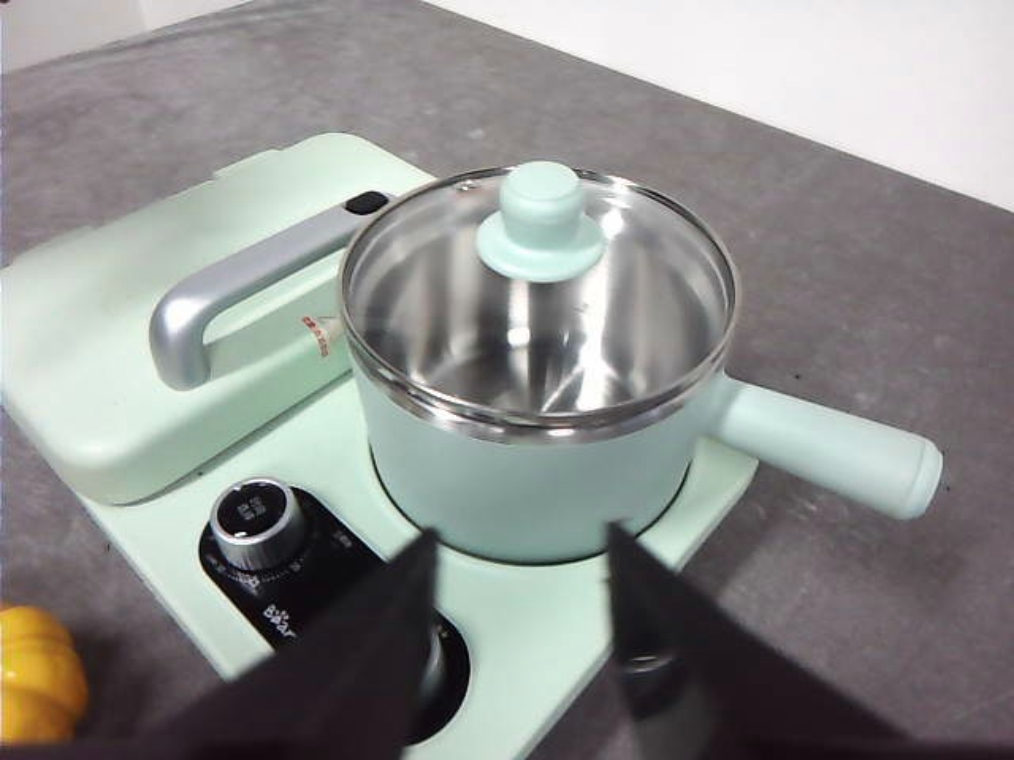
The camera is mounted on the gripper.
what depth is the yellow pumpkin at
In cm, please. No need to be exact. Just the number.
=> 27
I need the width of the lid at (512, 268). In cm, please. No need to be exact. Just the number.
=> 10
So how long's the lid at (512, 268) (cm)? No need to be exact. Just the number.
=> 15
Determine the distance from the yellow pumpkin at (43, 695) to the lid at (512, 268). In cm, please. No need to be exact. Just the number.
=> 24
